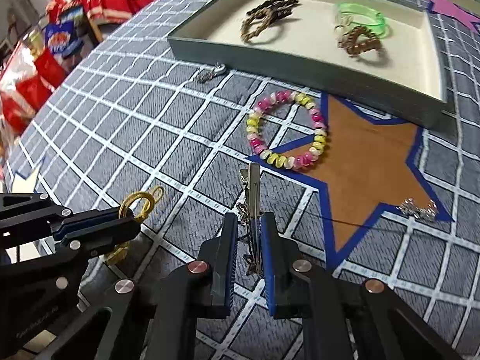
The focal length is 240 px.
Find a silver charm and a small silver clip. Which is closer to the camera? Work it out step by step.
Silver charm: at (408, 208), depth ~ 14.2 cm
Small silver clip: at (207, 74), depth ~ 24.2 cm
Compare the depths: 14.2 < 24.2
Answer: silver charm
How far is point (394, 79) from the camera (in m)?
0.202
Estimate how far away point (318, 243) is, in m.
0.145
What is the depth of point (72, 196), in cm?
19.6
